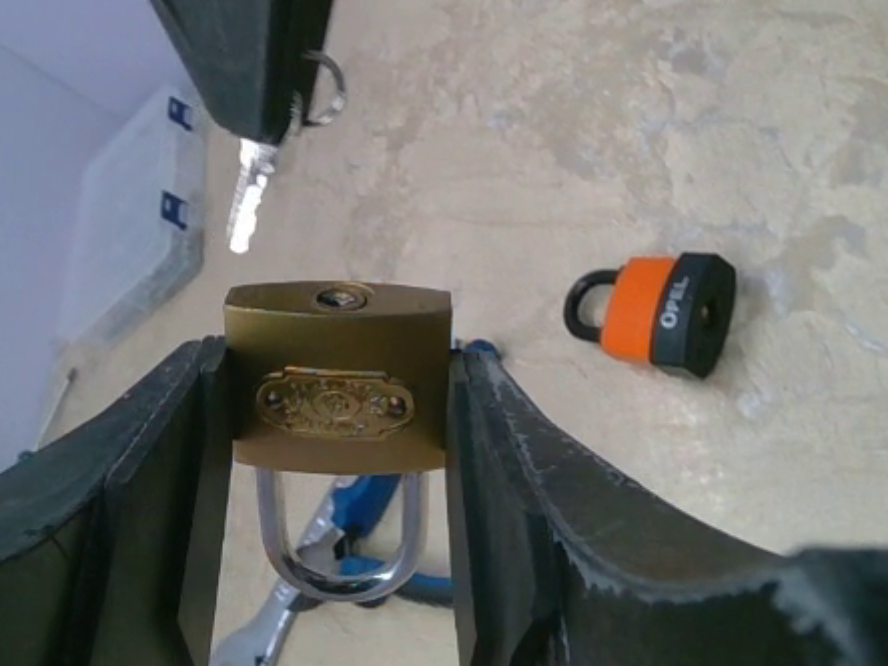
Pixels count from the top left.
how wide is the orange-and-black padlock at (672, 293), more than 0.055 meters? Return JSON.
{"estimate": false}
Which is further into the scene, the brass padlock at (335, 344) or the orange-and-black padlock at (672, 293)? Return JSON.
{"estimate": "orange-and-black padlock"}
What distance separates the brass padlock at (335, 344) from the orange-and-black padlock at (672, 293) (meters)? Return JSON.
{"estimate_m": 0.218}
Quick one: depth of the key at (259, 155) (meters)? Return JSON.
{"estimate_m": 0.169}
